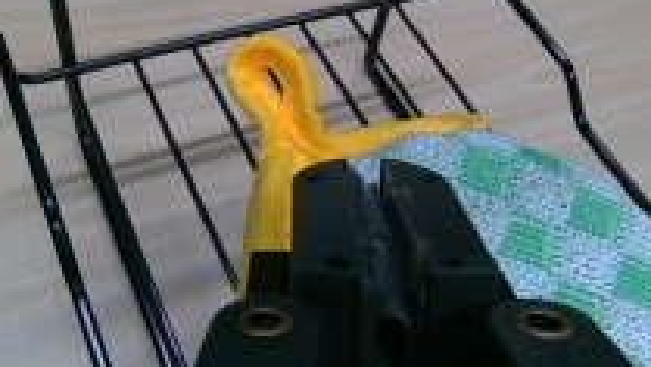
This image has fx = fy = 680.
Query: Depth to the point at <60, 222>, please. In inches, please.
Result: about 5.4 inches
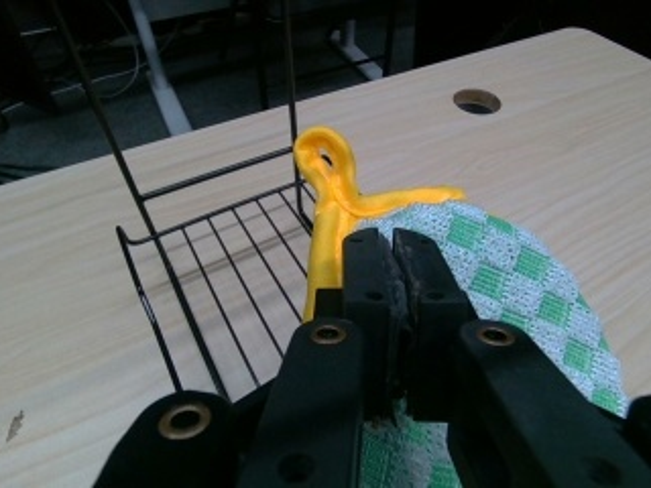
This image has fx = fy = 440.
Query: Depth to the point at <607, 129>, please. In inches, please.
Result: about 16.4 inches
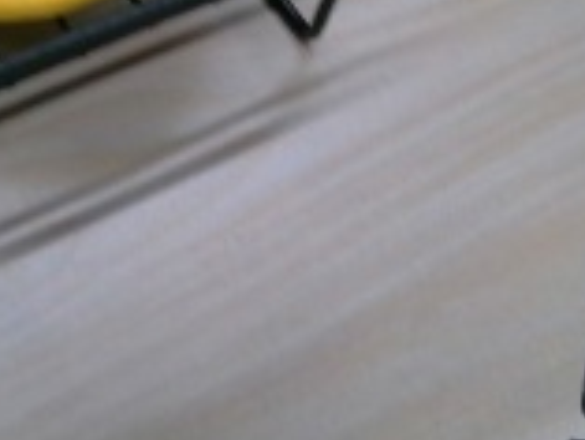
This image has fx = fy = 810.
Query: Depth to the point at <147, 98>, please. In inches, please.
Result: about 8.4 inches
